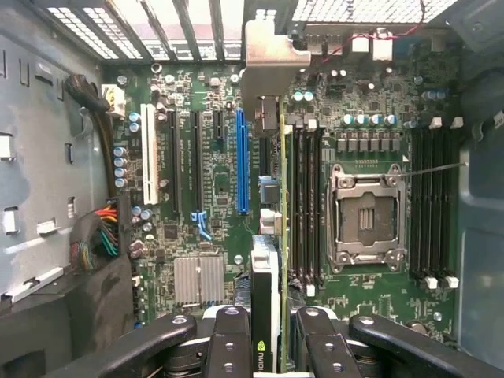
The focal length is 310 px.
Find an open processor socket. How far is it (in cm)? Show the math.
Pixel: (366, 216)
Edges: (365, 174), (366, 264)
Span in the image = sqrt((366 - 365)^2 + (264 - 174)^2) = 90 px
Real span: about 8.4 cm
Distance from the camera = focal length * real span / span in the image = 310 * 8.4 / 90 = 28.9 cm
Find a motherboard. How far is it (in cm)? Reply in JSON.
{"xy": [205, 228], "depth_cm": 28.4}
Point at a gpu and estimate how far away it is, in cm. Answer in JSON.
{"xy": [265, 287], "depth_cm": 12.4}
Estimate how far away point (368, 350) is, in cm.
9.3
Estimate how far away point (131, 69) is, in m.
0.274
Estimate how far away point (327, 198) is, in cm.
28.6
